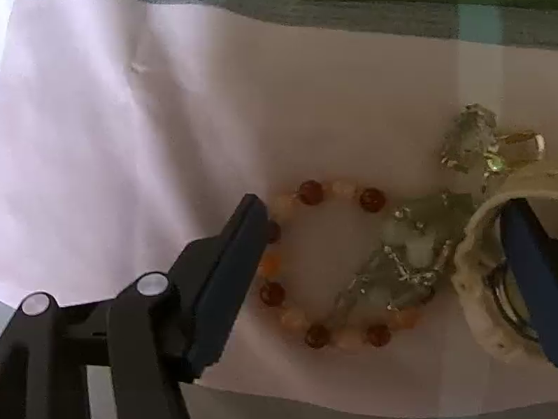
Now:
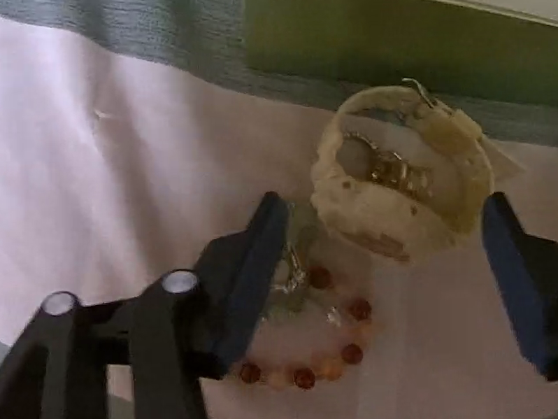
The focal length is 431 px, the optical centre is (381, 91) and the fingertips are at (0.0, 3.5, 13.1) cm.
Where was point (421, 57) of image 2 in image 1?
out of view
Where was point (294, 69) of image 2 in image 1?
out of view
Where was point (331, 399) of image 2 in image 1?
[412, 363]
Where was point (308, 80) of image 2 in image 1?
[366, 4]
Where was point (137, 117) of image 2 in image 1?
[178, 67]
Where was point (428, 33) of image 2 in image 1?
out of view
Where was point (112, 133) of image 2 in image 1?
[153, 87]
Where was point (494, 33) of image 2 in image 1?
out of view
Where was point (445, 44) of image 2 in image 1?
out of view
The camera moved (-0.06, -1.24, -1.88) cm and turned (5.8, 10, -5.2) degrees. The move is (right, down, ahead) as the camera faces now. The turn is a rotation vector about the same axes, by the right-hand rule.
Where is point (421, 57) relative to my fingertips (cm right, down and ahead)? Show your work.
Match in image 1: out of view, so can't triangulate
Depth ≈ 13.8 cm
Right of the camera = (x - centre x) · depth / focal length = (421 - 381) · 13.8 / 431 = 1.3 cm
Down from the camera = (y - centre y) · depth / focal length = (57 - 91) · 13.8 / 431 = -1.1 cm
Offset = (right, down, depth) - fingertips = (1.3, -1.1, 13.8) - (0.0, 3.5, 13.1) = (1.3, -4.6, 0.7) cm
Between the fingers? no
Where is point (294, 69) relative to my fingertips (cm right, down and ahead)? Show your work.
Match in image 1: out of view, so can't triangulate
Depth ≈ 15.4 cm
Right of the camera = (x - centre x) · depth / focal length = (294 - 381) · 15.4 / 431 = -3.1 cm
Down from the camera = (y - centre y) · depth / focal length = (69 - 91) · 15.4 / 431 = -0.8 cm
Offset = (right, down, depth) - fingertips = (-3.1, -0.8, 15.4) - (0.0, 3.5, 13.1) = (-3.1, -4.3, 2.3) cm
Between the fingers? no
